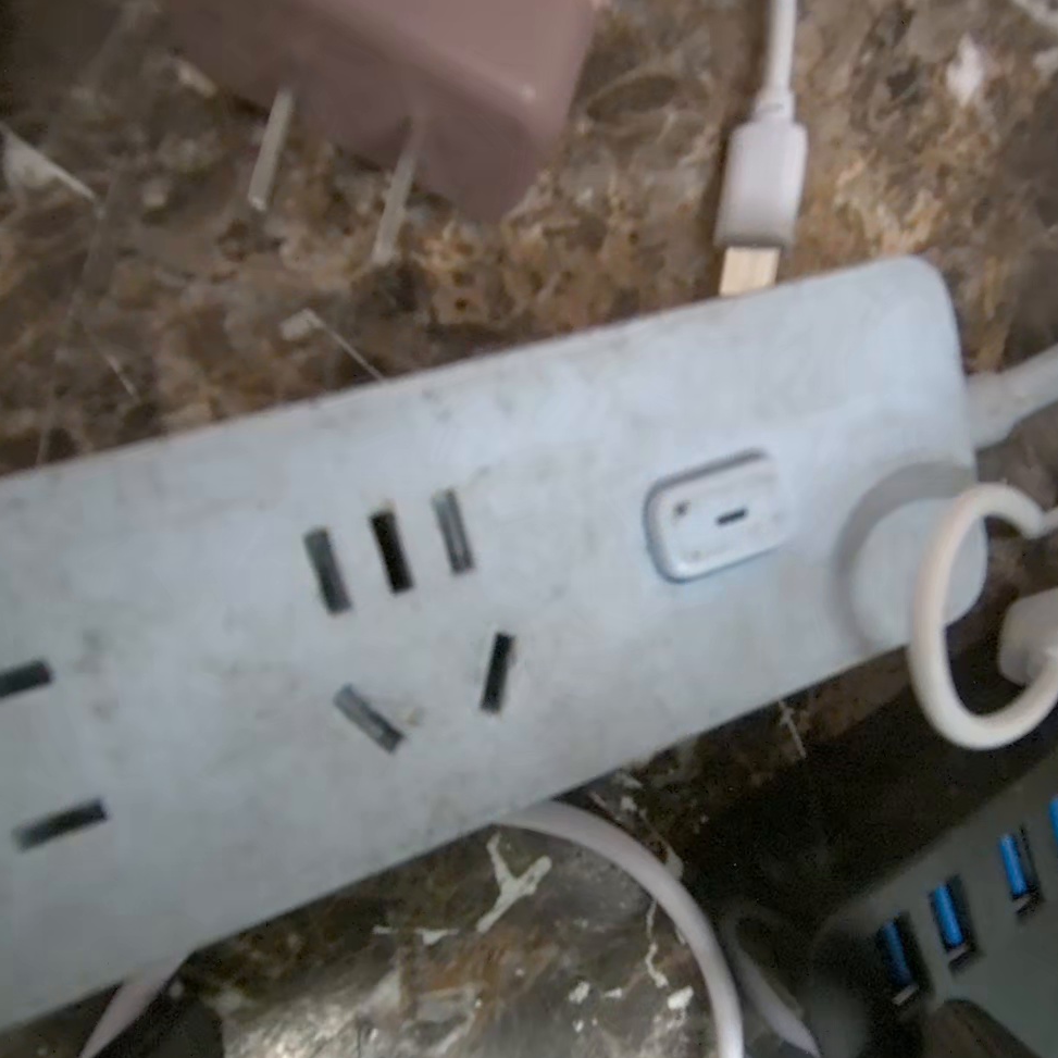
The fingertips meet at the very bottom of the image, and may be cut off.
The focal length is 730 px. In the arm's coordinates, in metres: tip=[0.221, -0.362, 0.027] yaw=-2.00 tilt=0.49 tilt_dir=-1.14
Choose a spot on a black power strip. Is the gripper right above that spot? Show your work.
Black power strip: pixel (943, 870)
Spot straight below the gripper: (523, 967)
Gap right in the picture ~ 0.049 m
Gap up in the picture ~ 0.019 m
Picture right, in the arm's axes = (cos(yaw), sin(yaw)) = (cos(-2.00), sin(-2.00)) = (-0.416, -0.909)
Picture up, in the arm's axes = (-sin(yaw), cos(yaw)) = (0.909, -0.416)
Move = gap right * picture right + gap up * picture up = 0.049 * (-0.416, -0.909) + 0.019 * (0.909, -0.416) = (-0.003, -0.052) m
New position = tip + move = (0.221, -0.362) + (-0.003, -0.052) = (0.218, -0.414) m
Length of the move = sqrt((-0.003)**2 + (-0.052)**2) = 0.052 m
Lined up (within 0.02 m)? 0.052 >= 0.02, so no
